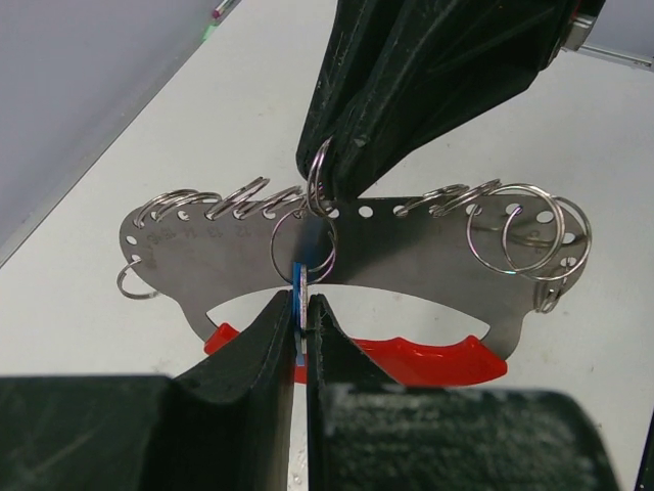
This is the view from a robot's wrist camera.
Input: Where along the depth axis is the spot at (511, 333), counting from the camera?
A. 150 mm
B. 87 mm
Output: A
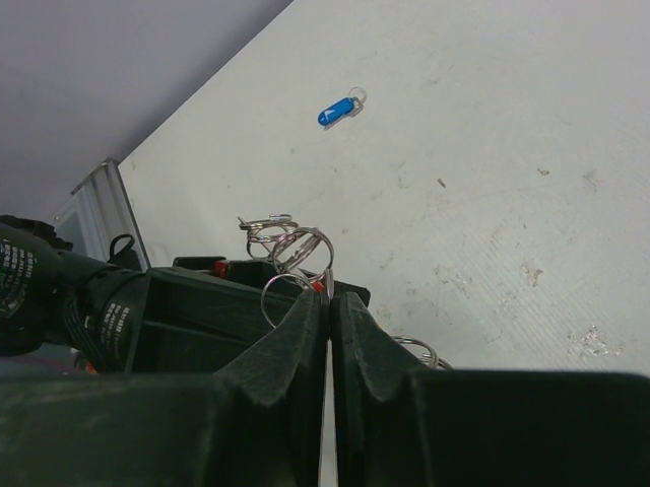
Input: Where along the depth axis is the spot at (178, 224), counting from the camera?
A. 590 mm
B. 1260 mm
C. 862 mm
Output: A
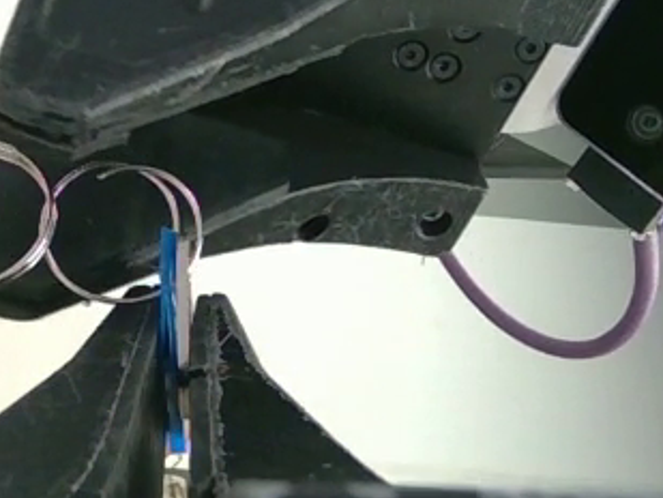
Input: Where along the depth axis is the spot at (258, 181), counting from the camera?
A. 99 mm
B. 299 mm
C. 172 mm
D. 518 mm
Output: C
